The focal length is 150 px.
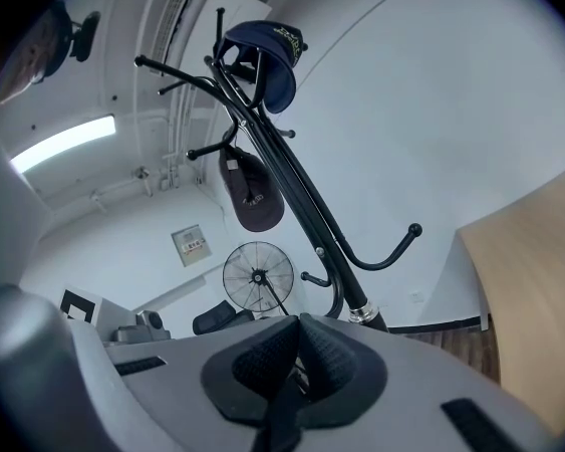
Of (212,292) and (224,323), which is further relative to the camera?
(212,292)

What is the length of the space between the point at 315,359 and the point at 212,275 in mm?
2632

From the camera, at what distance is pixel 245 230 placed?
2.298 m

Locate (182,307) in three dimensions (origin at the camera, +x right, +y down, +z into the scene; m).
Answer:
(-1.540, 1.186, 1.914)

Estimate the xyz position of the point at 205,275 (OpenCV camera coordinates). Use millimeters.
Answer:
(-1262, 778, 2276)

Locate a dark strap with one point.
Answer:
[276, 422]

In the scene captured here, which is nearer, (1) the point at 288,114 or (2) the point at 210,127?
(1) the point at 288,114

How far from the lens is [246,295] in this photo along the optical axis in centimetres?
170.2

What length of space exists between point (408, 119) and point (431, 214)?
54.8cm

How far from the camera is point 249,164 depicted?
455 millimetres

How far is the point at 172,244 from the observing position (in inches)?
87.46

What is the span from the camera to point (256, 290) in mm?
1737

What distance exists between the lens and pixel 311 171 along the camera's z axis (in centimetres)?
116.9

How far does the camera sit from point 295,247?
1596mm

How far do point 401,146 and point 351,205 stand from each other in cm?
49.3

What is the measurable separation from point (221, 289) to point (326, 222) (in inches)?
100.07

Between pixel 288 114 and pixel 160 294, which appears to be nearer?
pixel 288 114

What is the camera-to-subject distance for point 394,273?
87.3 centimetres
